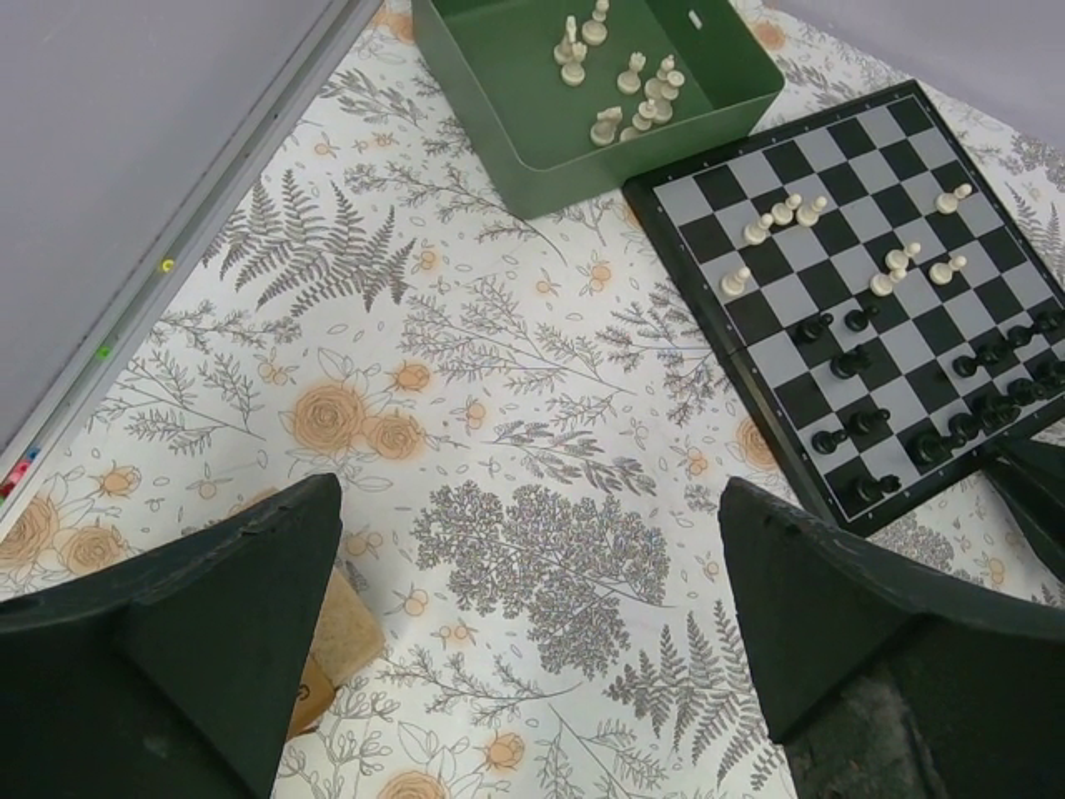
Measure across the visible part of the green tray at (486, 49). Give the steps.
Actual size ≈ 21.4 cm
Edge pixels: (455, 109), (766, 109)
Size in the image = 766 - 455 = 311 px
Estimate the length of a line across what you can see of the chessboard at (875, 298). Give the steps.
Actual size ≈ 28.2 cm
Edge pixels: (777, 128), (974, 470)
Size in the image = √((974 - 777)² + (470 - 128)²) = 395 px
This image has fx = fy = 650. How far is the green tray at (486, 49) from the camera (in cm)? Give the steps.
Distance from the camera = focal length · actual size / size in the image = 650 · 21.4 / 311 = 44.7 cm
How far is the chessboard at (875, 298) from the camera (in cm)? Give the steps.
Distance from the camera = focal length · actual size / size in the image = 650 · 28.2 / 395 = 46.4 cm
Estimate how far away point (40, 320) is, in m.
0.361
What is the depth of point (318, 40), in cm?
46.9
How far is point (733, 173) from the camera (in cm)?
46.8
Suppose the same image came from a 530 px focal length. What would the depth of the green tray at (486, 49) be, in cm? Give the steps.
Distance from the camera = focal length · actual size / size in the image = 530 · 21.4 / 311 = 36.5 cm
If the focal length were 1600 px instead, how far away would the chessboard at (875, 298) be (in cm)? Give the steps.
Distance from the camera = focal length · actual size / size in the image = 1600 · 28.2 / 395 = 114.2 cm
